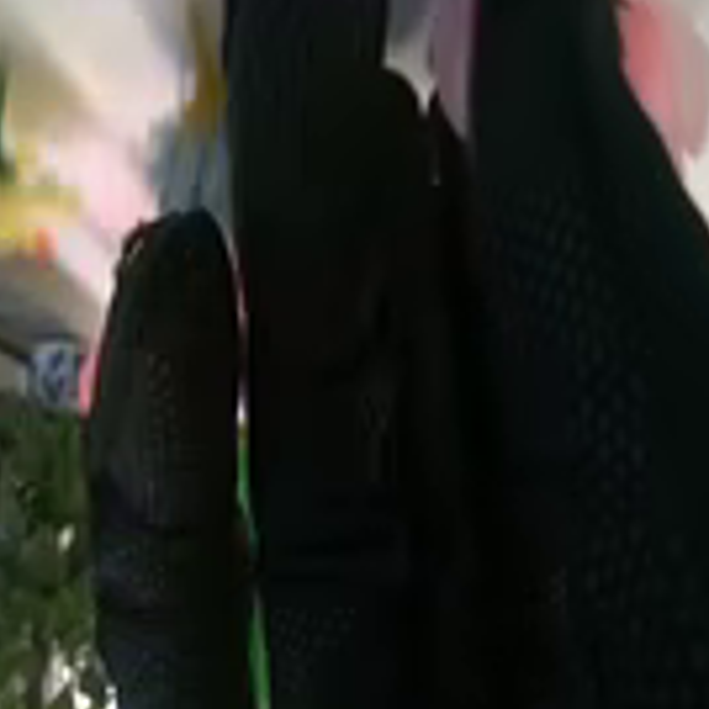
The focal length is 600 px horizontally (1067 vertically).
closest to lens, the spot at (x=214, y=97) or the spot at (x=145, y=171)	The spot at (x=214, y=97).
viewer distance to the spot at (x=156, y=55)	0.15 m.
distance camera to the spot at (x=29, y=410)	2.82 m.
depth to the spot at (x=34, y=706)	2.72 m.
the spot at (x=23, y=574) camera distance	2.69 m.
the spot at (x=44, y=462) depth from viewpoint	2.79 m.
